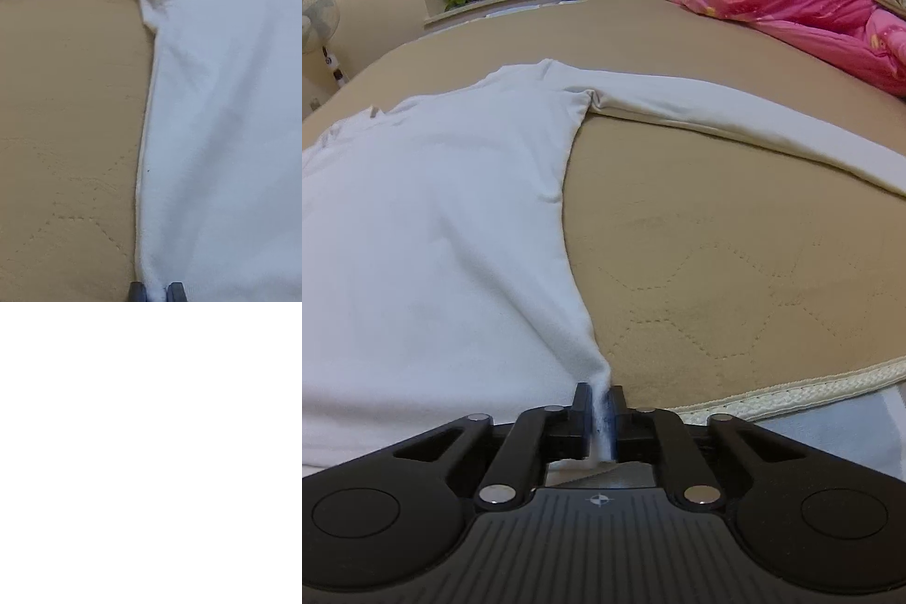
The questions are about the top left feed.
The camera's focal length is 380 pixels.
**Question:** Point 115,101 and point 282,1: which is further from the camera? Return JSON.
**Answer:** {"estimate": "point 282,1"}

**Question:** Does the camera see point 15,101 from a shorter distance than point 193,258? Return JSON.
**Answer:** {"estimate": false}

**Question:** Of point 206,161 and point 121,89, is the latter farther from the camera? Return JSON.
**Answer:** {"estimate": true}

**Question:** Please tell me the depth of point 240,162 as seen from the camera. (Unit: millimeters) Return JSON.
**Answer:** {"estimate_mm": 179}

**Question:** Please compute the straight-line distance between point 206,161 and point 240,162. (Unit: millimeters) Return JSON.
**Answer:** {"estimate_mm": 18}

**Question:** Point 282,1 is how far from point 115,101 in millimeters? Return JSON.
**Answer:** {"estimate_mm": 175}

